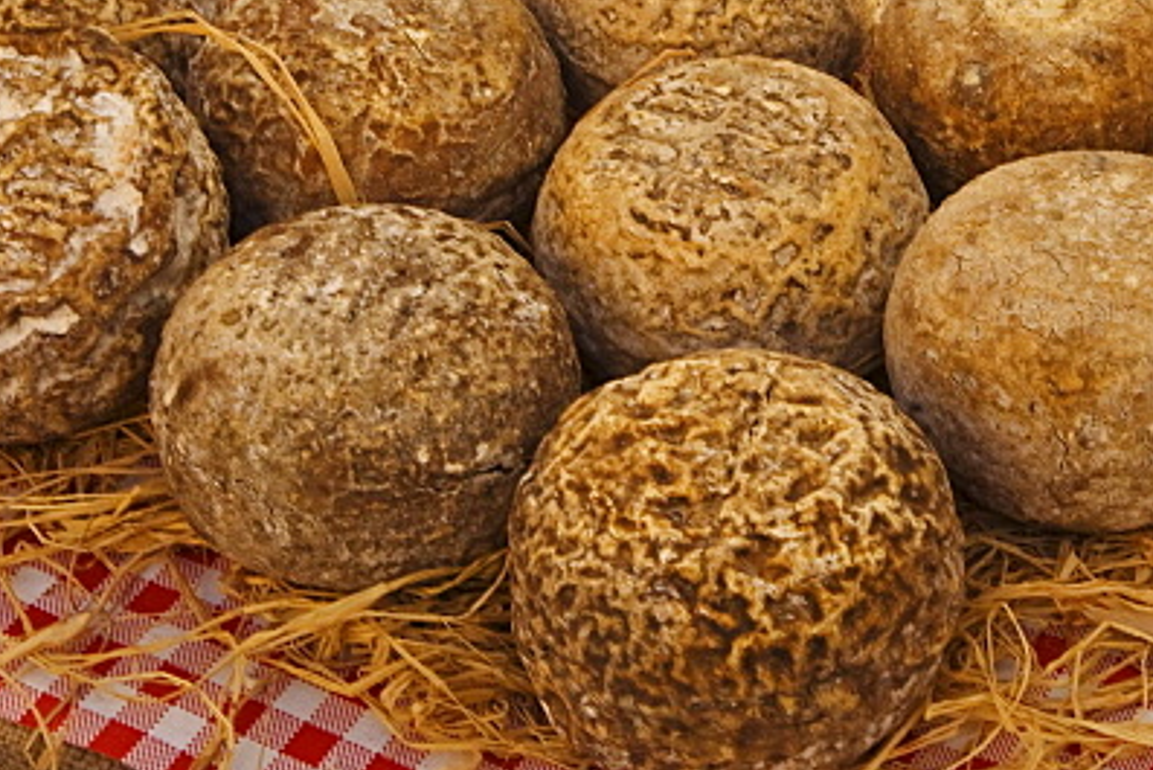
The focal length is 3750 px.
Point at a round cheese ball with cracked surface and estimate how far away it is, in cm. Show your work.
Location: (733, 570)
Endpoints: (524, 658), (948, 483)
Size in the image = sqrt((948 - 524)^2 + (658 - 483)^2) = 459 px
Real size ≈ 11.2 cm
Distance = focal length * real size / size in the image = 3750 * 11.2 / 459 = 91.5 cm
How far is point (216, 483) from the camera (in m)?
0.964
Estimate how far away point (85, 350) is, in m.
1.002
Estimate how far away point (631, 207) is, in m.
1.000
